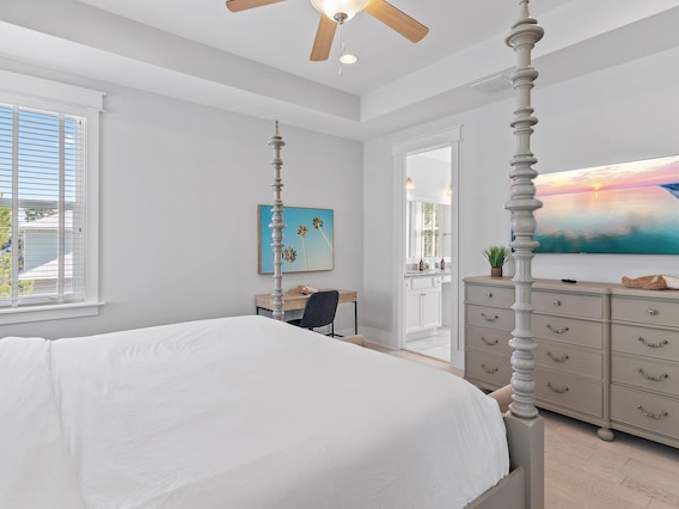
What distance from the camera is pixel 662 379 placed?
2.33m

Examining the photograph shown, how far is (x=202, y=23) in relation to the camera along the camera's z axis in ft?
9.66

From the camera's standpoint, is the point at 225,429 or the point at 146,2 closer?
the point at 225,429

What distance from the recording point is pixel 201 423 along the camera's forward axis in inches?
45.4

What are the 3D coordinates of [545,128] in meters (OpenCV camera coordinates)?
(1.80, -1.10, 3.33)

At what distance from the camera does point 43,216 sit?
3126 millimetres

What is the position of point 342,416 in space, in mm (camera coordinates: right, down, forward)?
(10, 489, 1172)

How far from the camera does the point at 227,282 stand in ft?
13.2

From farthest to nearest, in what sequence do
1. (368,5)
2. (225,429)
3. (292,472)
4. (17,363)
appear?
1. (368,5)
2. (17,363)
3. (225,429)
4. (292,472)

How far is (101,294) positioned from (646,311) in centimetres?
404

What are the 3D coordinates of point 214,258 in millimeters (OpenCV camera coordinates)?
(-1258, 41, 3949)

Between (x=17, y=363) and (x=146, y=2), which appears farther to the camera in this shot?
(x=146, y=2)

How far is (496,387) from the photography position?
326 centimetres

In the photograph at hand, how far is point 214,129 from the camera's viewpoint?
393 cm

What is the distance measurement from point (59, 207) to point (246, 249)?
5.35 ft

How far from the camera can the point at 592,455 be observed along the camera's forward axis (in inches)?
93.9

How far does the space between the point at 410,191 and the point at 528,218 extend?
4.25m

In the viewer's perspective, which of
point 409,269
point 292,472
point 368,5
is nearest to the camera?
point 292,472

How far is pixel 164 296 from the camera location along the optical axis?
363 cm

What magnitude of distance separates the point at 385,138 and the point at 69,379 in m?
4.23

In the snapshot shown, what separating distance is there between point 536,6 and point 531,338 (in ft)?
8.13

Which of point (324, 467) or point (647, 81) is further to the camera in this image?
point (647, 81)

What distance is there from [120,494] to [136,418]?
15.0 inches
